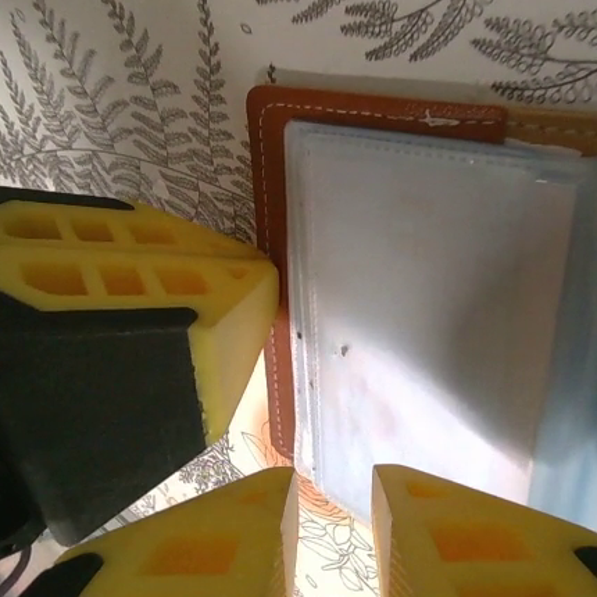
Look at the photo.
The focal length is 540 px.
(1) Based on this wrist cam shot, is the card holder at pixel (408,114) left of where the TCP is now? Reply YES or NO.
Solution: NO
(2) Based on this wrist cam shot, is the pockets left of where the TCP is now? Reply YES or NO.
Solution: NO
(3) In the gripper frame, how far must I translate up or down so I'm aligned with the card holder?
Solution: up by 5.8 centimetres
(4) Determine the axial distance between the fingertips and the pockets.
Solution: ~2.3 centimetres
